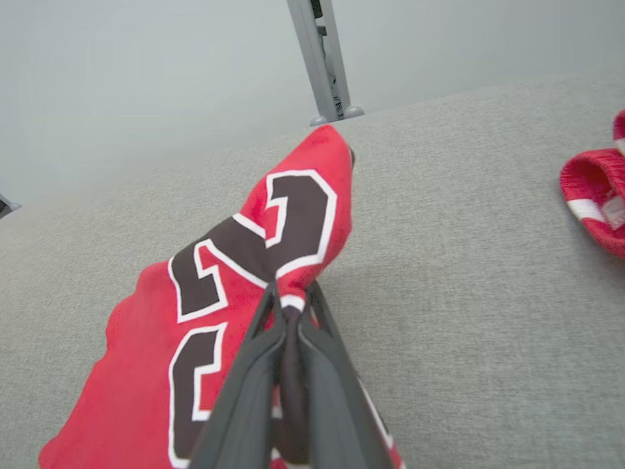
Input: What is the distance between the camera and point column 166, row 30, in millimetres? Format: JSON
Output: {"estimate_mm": 523}
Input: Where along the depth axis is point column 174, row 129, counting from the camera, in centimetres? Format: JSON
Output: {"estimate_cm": 66.1}
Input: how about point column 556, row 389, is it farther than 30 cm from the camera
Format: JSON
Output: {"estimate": false}
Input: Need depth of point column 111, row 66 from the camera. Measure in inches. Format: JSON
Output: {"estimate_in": 22.4}
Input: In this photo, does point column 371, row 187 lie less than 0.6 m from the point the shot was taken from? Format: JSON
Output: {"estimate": true}
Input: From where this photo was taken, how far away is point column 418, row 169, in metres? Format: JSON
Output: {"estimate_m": 0.264}
